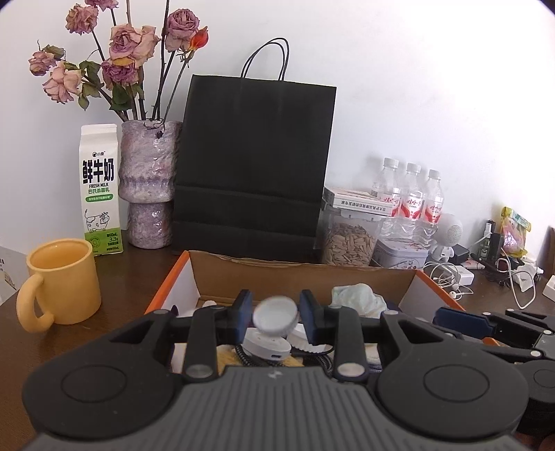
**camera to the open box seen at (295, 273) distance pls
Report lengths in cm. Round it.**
33 cm, roughly.

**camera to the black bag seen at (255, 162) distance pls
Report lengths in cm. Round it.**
42 cm, roughly.

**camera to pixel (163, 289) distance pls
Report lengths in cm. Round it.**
22 cm, roughly.

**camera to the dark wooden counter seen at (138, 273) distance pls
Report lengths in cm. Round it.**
37 cm, roughly.

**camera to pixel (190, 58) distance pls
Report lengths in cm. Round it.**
28 cm, roughly.

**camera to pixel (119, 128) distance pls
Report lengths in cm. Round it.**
45 cm, roughly.

